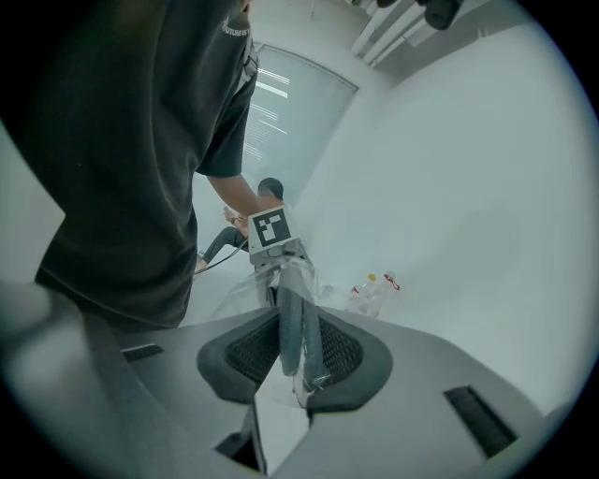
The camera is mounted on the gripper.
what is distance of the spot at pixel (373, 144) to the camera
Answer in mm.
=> 779 millimetres
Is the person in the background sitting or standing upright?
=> The person in the background appears to be sitting.
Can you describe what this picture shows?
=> A fisheye view over a grey gripper shows a black-and-white square marker, a person in a dark T-shirt standing close on the left, another person sitting further back, and some clear bottles near a white wall.
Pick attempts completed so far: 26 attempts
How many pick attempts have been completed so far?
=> 26 pick attempts have been completed so far.
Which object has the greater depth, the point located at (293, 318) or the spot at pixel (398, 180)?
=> the spot at pixel (398, 180)
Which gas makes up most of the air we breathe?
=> Nitrogen
